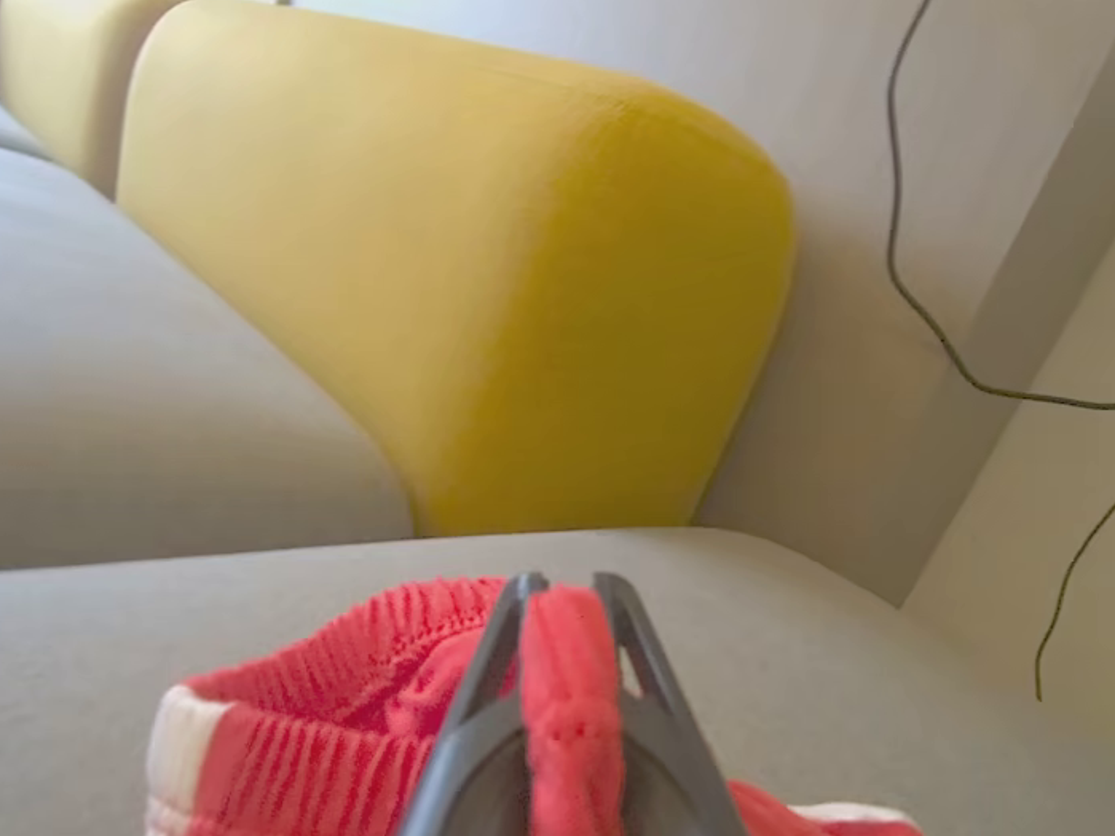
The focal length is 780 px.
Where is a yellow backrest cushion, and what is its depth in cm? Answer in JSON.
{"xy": [480, 220], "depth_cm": 63.5}
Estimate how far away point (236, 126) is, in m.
0.952
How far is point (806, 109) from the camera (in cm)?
74.8
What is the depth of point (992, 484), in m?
0.867
